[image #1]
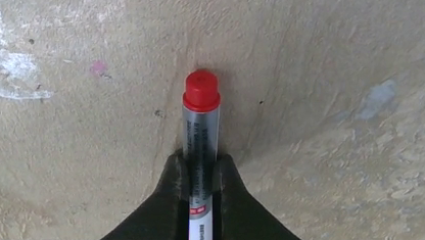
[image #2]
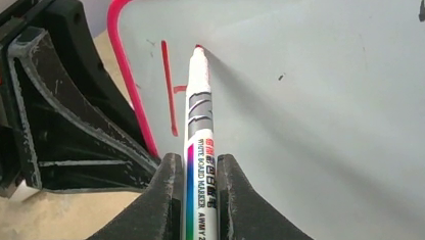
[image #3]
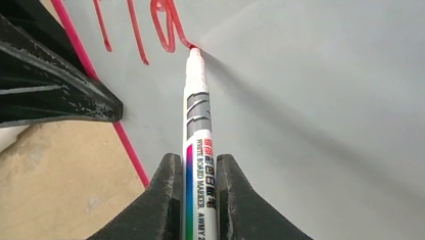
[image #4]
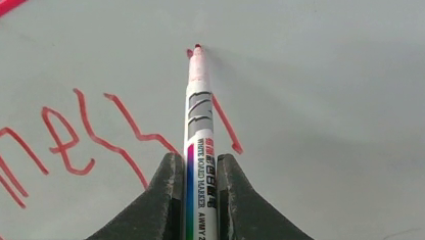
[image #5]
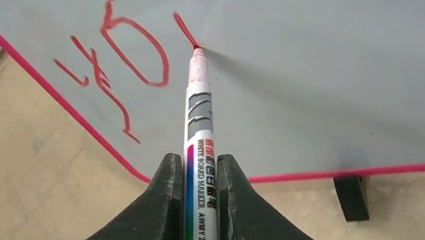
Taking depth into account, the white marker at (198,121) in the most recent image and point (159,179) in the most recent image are 0.031 m apart.
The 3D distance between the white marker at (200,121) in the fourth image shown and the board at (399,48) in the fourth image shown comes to 0.106 m.
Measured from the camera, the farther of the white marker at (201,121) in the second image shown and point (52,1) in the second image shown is point (52,1) in the second image shown.
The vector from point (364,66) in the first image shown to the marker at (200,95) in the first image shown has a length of 0.047 m.
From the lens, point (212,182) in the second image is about 0.128 m away.
